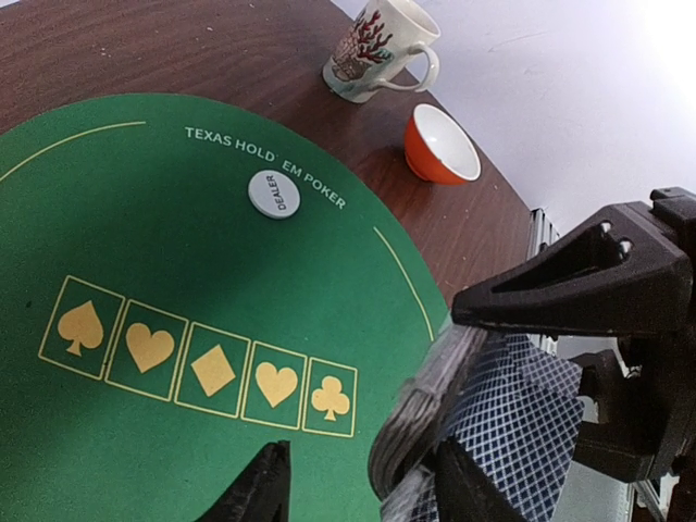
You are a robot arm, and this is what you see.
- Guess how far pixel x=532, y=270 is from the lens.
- From the viewpoint of this photo, pixel x=532, y=270 is 0.122 meters away.
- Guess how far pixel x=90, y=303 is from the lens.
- From the viewpoint of this photo, pixel x=90, y=303 is 0.185 meters away.
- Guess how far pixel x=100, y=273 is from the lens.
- From the viewpoint of this photo, pixel x=100, y=273 is 0.195 meters away.
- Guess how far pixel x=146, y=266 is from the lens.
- From the viewpoint of this photo, pixel x=146, y=266 is 0.217 meters away.
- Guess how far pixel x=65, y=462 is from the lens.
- From the viewpoint of this photo, pixel x=65, y=462 is 0.141 meters away.
